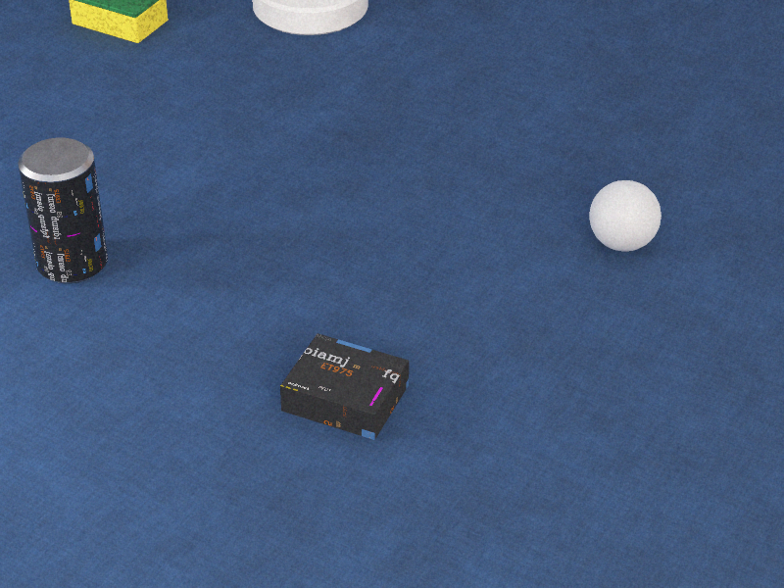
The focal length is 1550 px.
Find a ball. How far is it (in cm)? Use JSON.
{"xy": [625, 216], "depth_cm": 141.9}
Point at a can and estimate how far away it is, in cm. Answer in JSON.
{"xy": [64, 210], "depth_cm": 136.3}
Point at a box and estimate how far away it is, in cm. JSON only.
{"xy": [345, 386], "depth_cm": 127.4}
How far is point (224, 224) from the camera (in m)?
1.491
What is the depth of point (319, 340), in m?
1.317
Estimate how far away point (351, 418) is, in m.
1.264
